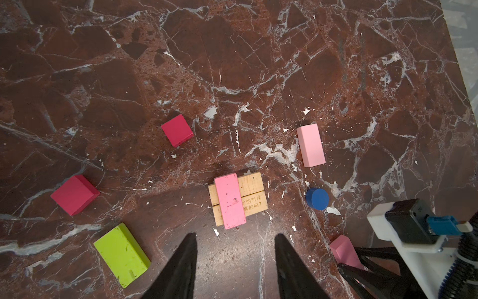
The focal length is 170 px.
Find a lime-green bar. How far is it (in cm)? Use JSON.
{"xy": [120, 250], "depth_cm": 19.4}
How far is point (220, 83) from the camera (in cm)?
25.4
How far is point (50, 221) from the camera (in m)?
0.195
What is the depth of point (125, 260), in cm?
19.4
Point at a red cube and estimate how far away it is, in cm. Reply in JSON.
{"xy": [77, 192], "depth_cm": 19.1}
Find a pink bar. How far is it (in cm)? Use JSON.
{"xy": [226, 183], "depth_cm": 21.2}
